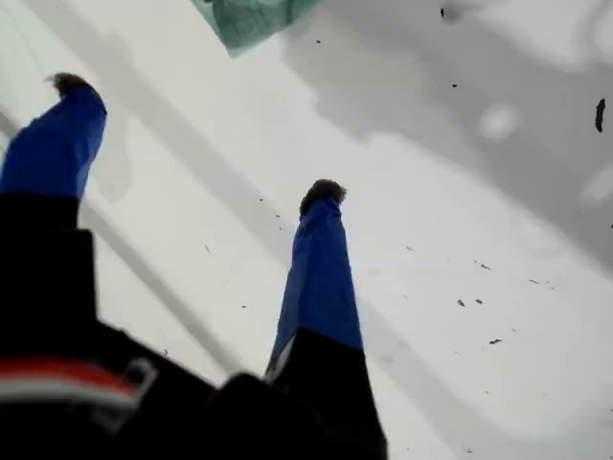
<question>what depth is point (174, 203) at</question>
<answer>Close to 30.6 centimeters.</answer>
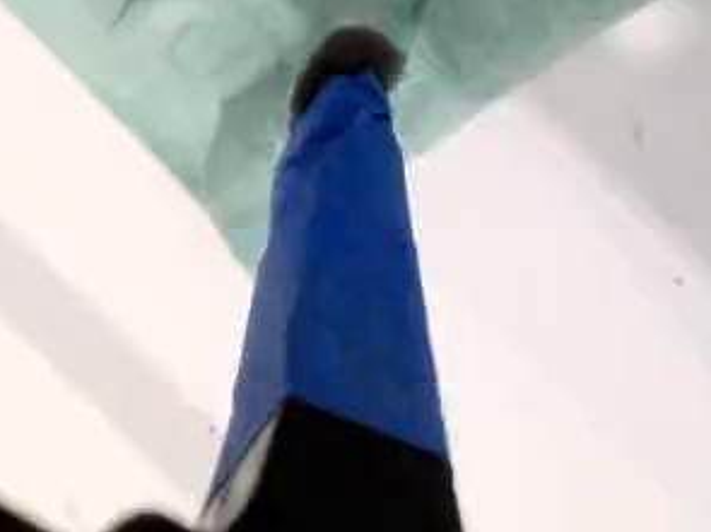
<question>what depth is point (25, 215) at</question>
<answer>Close to 27.3 centimeters.</answer>
